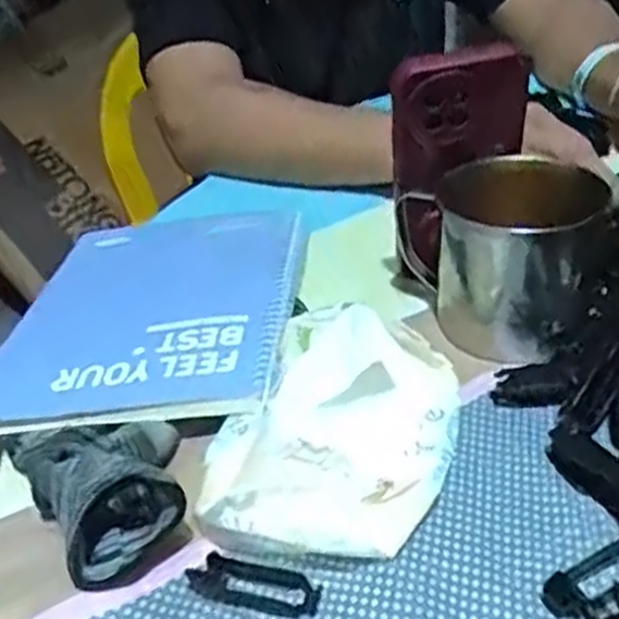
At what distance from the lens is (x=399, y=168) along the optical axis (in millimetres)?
507

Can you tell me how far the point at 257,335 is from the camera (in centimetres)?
47.5

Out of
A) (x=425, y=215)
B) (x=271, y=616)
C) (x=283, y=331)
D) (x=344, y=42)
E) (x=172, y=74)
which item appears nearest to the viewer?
(x=271, y=616)

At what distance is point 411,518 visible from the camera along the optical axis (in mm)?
368

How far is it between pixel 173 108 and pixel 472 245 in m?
0.51

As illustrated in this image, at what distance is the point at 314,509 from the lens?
0.36 metres

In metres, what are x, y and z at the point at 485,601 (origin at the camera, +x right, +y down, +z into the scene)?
(0.072, 0.119, 0.341)

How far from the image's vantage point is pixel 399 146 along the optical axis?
49.6 centimetres

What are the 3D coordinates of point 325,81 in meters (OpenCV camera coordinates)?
(0.023, -0.317, 1.178)

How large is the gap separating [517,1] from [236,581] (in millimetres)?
783

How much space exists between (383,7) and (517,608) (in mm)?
954

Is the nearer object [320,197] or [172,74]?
[320,197]

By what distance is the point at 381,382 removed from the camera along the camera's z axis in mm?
420

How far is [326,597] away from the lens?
34.7cm

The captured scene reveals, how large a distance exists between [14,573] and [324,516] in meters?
0.15

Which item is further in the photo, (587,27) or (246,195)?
(587,27)

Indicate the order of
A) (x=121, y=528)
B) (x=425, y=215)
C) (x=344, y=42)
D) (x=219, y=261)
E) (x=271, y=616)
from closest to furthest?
(x=271, y=616) < (x=121, y=528) < (x=425, y=215) < (x=219, y=261) < (x=344, y=42)

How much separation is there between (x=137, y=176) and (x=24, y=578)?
0.95m

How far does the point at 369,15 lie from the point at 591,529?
90.5 cm

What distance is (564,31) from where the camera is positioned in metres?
0.92

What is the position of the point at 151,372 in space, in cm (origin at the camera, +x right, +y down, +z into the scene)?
(-8.7, 3.5, 46.3)

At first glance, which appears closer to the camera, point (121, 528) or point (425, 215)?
point (121, 528)

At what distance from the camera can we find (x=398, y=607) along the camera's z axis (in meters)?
0.34
